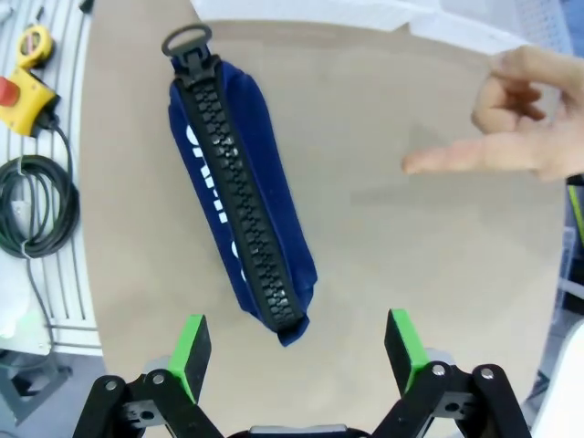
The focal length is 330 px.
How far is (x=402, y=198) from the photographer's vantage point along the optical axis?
0.32 m

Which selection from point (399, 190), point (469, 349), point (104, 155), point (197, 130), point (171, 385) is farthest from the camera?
point (469, 349)

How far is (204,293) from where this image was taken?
0.979 feet

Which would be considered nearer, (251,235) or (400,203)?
(251,235)

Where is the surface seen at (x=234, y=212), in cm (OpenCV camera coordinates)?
(-3.6, -0.8, 20.4)

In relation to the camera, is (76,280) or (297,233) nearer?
(297,233)

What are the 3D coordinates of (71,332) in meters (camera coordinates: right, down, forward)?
(-0.337, 0.164, 0.408)

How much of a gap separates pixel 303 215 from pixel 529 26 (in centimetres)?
39.3

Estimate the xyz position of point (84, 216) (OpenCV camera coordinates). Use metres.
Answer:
(-0.198, -0.008, 0.273)

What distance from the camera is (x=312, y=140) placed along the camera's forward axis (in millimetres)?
295

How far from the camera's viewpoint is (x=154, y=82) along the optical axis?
0.878 feet

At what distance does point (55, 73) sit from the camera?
14.26 inches

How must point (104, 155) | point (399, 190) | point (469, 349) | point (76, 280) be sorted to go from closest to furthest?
1. point (104, 155)
2. point (399, 190)
3. point (469, 349)
4. point (76, 280)

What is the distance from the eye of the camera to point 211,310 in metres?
0.30

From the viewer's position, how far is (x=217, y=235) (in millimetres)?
282

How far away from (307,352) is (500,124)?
269 millimetres

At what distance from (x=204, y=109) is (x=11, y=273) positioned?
39.9cm

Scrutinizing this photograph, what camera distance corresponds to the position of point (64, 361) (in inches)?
41.50

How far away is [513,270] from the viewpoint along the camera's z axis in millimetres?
351

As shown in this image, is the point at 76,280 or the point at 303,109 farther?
the point at 76,280

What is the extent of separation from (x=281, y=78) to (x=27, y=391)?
4.991 ft

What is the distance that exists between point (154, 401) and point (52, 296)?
0.45 meters
